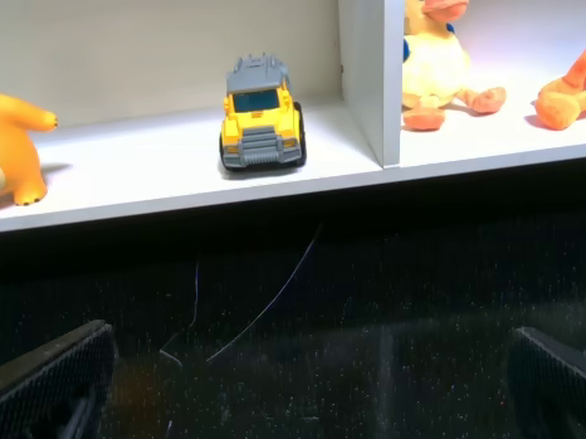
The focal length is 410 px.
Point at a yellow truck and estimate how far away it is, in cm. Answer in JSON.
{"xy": [262, 138], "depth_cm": 28.3}
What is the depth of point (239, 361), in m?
0.287
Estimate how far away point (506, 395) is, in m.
0.243
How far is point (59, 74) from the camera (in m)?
0.433
